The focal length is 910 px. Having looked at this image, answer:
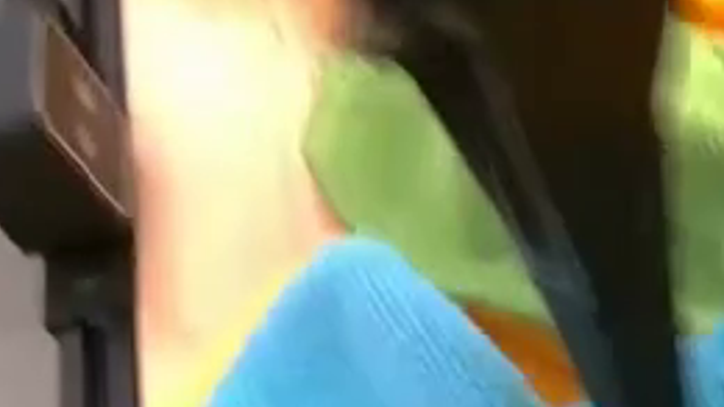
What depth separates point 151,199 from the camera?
0.279m

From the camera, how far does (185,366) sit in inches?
9.40

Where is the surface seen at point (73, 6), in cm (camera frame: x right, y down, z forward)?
(-9.7, -6.7, 34.6)

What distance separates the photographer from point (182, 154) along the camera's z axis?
28.9 cm

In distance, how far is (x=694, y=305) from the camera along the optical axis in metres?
0.193

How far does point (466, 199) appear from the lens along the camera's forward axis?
0.215 metres

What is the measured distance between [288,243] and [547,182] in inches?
6.59

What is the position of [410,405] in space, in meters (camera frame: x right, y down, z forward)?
(0.010, 0.039, 0.174)

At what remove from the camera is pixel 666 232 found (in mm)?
100

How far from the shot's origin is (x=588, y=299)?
103mm

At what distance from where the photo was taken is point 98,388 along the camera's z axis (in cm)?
24.1

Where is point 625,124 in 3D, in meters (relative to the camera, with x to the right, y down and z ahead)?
(0.028, -0.009, 0.095)

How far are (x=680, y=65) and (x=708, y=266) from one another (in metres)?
0.054

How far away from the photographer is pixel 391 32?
0.104 meters
